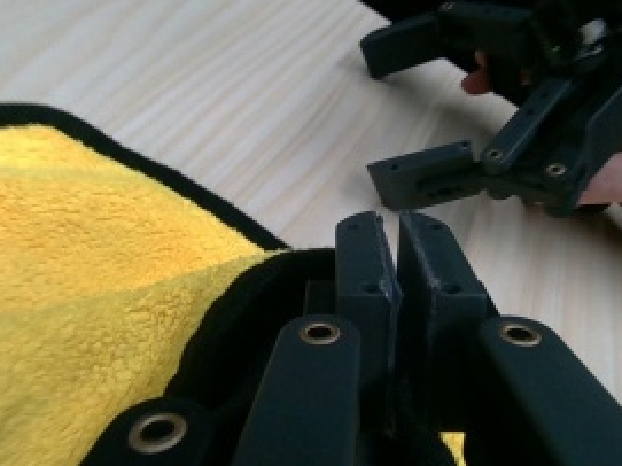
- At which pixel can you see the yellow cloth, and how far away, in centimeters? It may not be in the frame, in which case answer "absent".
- (30, 265), 13.5 centimetres
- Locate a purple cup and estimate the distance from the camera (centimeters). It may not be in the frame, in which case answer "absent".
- absent
